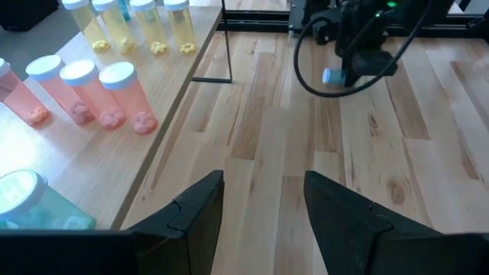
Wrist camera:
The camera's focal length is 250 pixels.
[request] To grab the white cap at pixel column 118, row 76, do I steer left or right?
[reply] left
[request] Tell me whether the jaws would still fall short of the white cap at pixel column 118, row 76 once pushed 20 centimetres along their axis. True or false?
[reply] False
